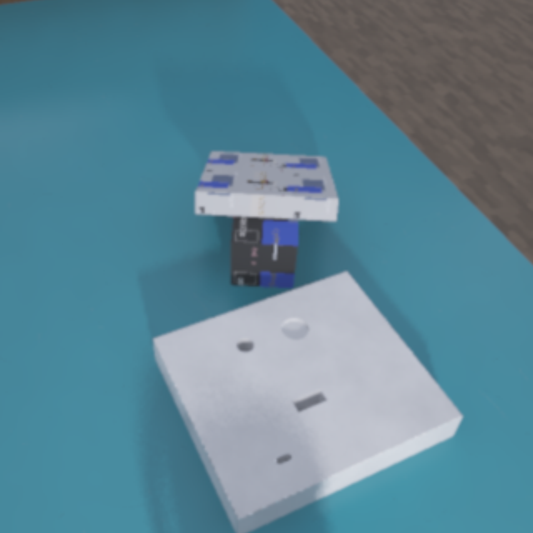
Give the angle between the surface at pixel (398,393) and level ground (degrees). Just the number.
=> 0
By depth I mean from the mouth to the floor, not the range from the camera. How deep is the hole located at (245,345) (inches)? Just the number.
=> 0.6
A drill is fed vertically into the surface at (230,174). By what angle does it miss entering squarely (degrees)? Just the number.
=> 22
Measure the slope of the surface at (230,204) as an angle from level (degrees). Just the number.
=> 68
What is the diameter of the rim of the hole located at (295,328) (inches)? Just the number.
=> 1.0
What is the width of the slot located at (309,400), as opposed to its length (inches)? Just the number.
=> 0.5
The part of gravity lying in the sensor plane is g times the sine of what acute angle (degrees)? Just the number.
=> 44
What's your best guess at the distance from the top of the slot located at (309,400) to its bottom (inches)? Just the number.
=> 0.6
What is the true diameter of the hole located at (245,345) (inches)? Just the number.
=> 0.6
